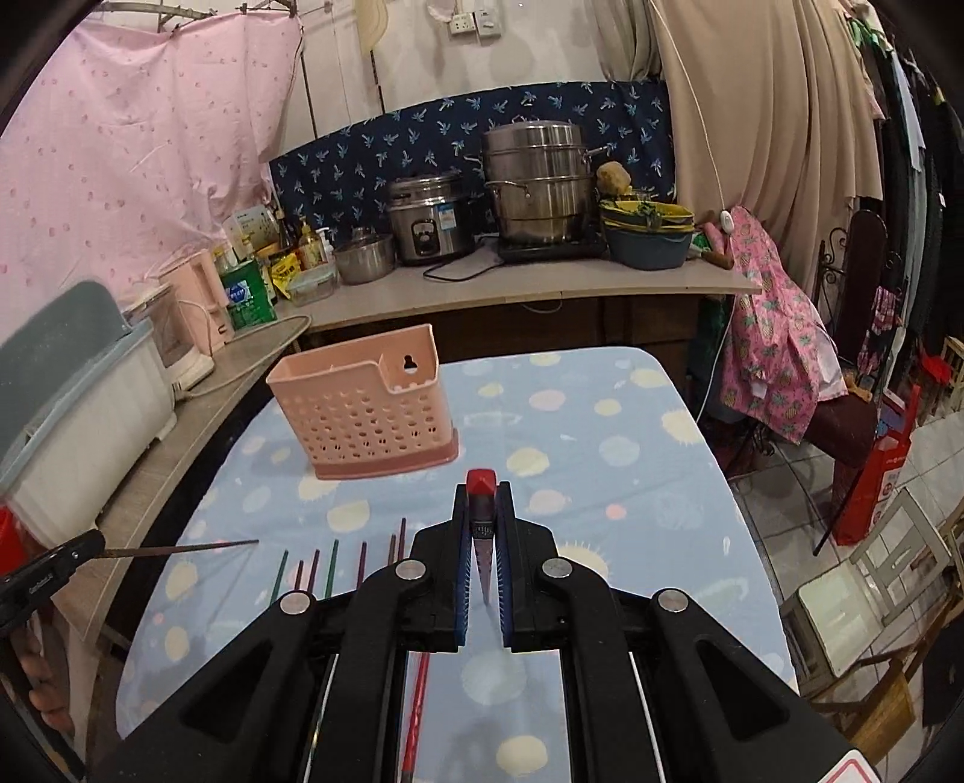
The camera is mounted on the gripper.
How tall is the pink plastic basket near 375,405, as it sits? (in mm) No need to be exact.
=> 143
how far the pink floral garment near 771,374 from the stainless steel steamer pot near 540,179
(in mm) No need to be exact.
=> 756
